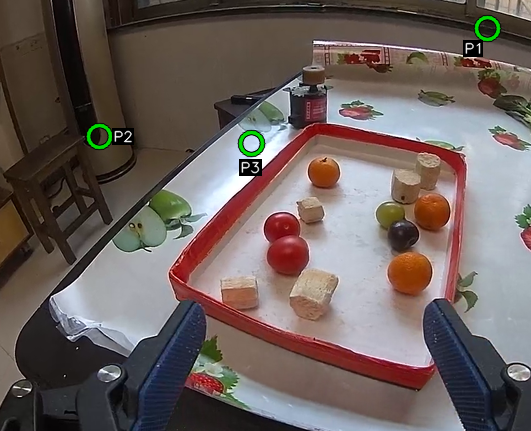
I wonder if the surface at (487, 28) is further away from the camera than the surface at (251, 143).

yes

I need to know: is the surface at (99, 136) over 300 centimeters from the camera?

no

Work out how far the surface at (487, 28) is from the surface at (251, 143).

126.4 centimeters

